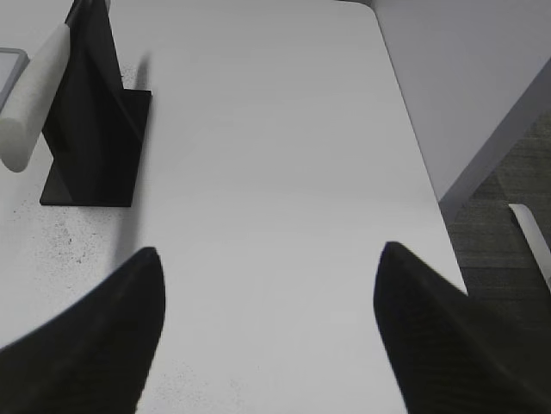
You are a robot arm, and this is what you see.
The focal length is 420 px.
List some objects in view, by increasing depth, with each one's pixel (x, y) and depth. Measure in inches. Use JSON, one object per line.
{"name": "white cylindrical tube", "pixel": [23, 116], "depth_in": 9.7}
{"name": "black metal stand", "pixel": [94, 128], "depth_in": 14.5}
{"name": "gray flat device", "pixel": [13, 61], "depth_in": 18.9}

